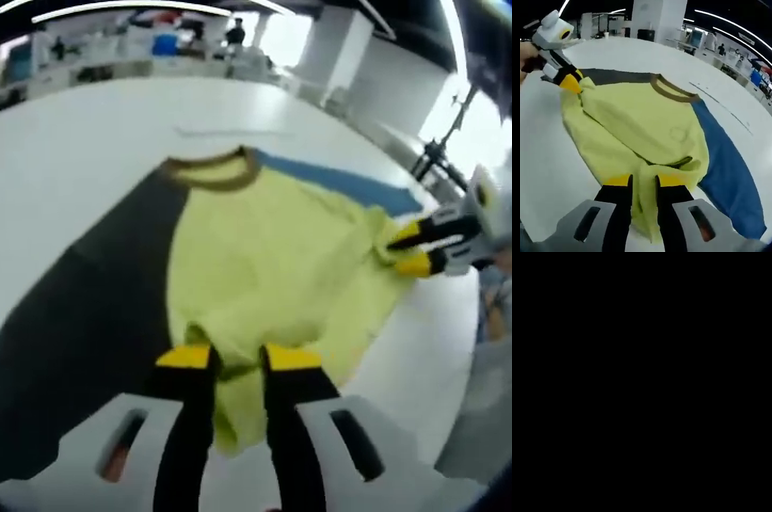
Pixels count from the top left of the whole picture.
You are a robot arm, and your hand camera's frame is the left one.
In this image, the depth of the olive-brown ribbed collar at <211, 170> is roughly 25.2 cm.
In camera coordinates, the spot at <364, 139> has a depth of 71.2 cm.
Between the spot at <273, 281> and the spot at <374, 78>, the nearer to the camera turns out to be the spot at <273, 281>.
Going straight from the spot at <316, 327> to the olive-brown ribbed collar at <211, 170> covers 20.4 cm.
